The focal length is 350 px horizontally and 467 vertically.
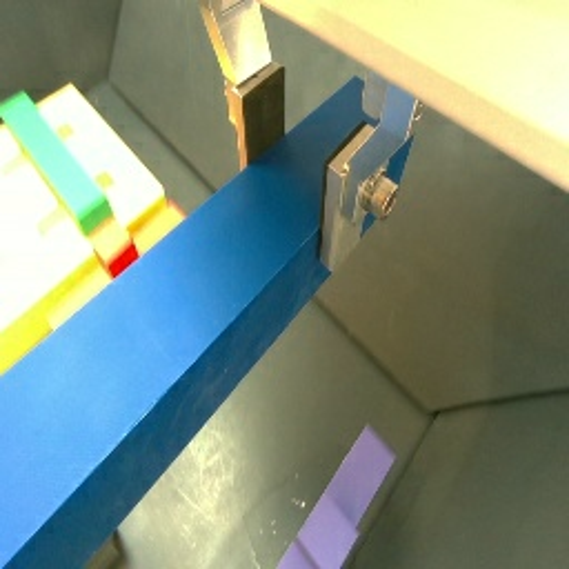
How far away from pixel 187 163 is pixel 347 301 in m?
0.292

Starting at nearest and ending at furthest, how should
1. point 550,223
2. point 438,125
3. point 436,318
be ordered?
point 550,223 → point 438,125 → point 436,318

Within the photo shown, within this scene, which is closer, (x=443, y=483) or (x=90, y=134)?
(x=443, y=483)

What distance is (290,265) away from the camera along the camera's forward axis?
0.392 feet

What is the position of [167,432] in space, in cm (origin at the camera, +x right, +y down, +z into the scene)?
(-3.3, 3.4, 10.4)

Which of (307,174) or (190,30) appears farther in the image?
(190,30)

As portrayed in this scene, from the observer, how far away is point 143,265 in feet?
0.375

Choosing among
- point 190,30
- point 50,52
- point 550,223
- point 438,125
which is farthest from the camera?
point 50,52

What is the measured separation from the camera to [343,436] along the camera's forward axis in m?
0.363

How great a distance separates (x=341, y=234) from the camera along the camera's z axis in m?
0.120

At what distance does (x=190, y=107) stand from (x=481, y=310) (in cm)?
42.7

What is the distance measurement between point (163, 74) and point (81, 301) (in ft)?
1.044

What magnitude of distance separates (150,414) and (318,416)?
300 millimetres

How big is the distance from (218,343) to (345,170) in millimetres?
55

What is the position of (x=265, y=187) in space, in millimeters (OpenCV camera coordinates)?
(-5, -28, 134)

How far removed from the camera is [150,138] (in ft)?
1.796

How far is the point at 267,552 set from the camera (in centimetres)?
31.6

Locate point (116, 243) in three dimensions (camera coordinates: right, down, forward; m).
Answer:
(-0.156, -0.030, 0.334)

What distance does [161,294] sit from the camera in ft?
0.358

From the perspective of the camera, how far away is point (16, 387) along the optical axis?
9.3 cm

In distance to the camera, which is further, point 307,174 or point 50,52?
point 50,52

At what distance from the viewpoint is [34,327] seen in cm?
37.4

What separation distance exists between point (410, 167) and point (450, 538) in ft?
0.838
